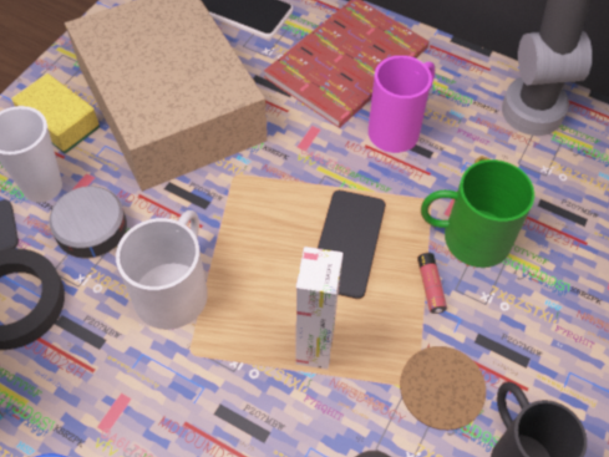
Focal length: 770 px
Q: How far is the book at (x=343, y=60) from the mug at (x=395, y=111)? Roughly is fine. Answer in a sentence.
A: It's about 17 centimeters.
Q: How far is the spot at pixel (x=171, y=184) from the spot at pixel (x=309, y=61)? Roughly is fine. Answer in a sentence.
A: It's about 27 centimeters.
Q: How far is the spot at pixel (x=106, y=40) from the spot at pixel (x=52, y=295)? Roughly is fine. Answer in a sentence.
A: It's about 34 centimeters.
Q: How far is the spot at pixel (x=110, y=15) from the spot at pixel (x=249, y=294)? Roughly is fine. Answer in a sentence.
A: It's about 42 centimeters.
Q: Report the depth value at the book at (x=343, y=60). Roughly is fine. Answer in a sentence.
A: I'd say 107 centimeters.
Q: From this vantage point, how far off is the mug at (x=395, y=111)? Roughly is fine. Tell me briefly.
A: Depth: 93 centimeters.
